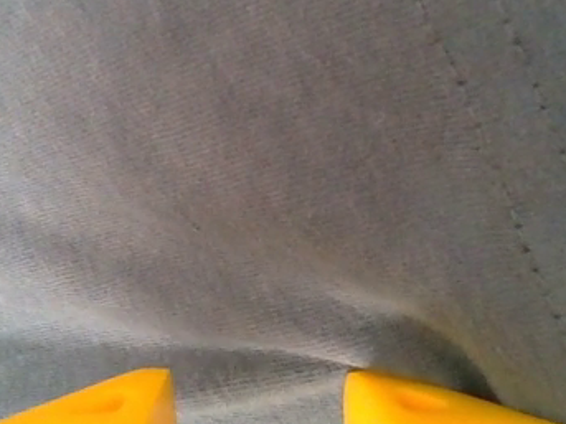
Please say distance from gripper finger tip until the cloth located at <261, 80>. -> roughly 0.047 meters
